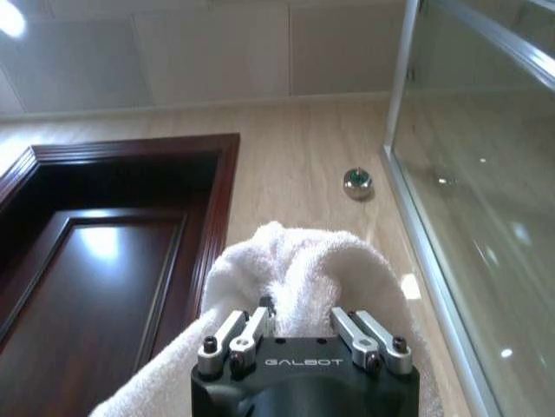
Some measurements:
Depth reading at the point at x=483, y=363? Measure in millimetres.
Answer: It's roughly 554 millimetres from the lens.
whats closer to the camera the point at x=71, y=109 or the point at x=84, y=323
Answer: the point at x=84, y=323
the depth at the point at x=139, y=94? Measure in millimetres.
Answer: Maybe 1241 millimetres.
Find the depth of the point at x=427, y=256. Measure in millimetres.
Answer: Maybe 707 millimetres.
